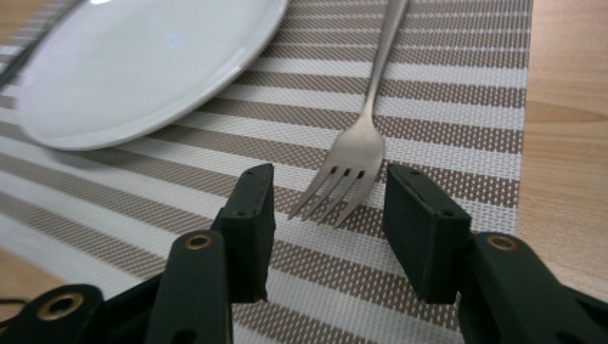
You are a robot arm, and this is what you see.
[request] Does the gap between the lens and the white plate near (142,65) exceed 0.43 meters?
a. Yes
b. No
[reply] b.
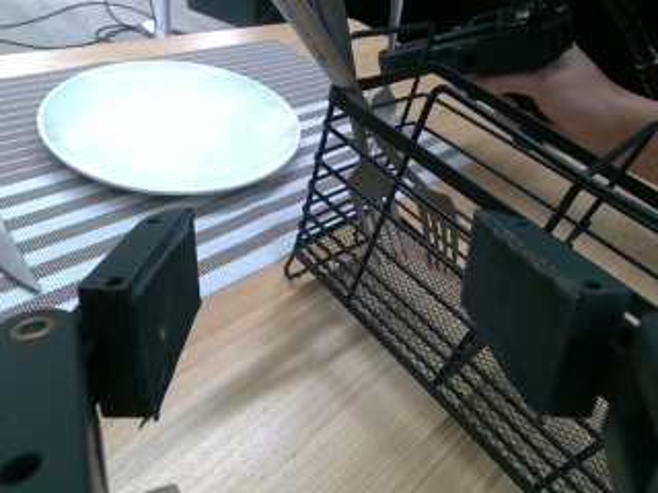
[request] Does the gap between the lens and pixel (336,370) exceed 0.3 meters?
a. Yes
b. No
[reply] b.
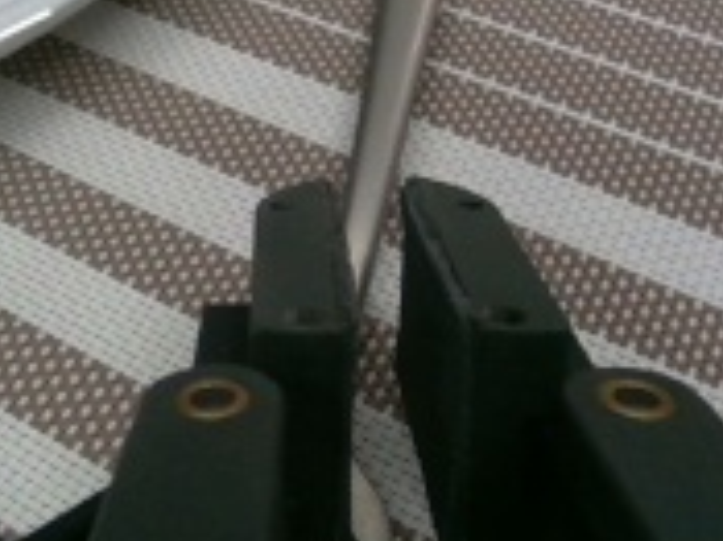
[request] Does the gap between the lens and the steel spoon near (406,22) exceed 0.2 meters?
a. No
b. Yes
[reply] a.
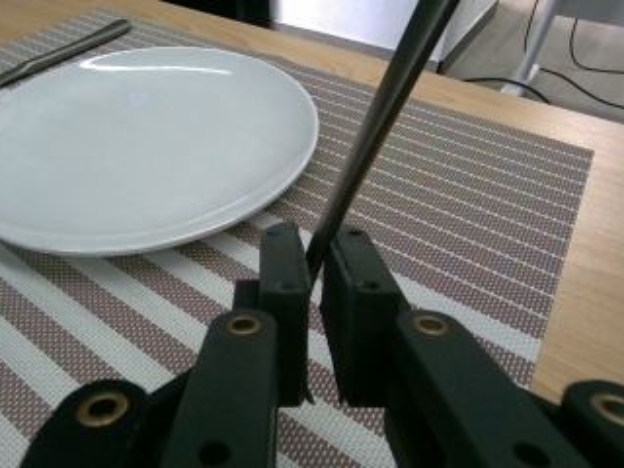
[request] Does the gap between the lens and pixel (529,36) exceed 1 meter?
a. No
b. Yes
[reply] b.
